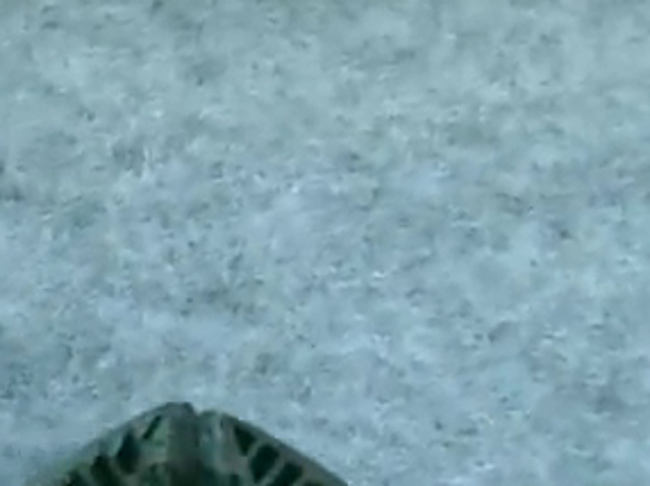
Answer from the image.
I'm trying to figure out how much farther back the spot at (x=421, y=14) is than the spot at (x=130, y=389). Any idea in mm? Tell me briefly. Roughly 42 mm.
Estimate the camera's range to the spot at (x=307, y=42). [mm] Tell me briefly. I'd estimate 220 mm.
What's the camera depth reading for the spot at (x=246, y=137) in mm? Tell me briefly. Estimated at 208 mm.
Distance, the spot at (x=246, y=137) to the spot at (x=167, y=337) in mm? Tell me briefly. Roughly 47 mm in a straight line.
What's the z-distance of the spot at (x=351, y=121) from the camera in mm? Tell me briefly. 210 mm or so.
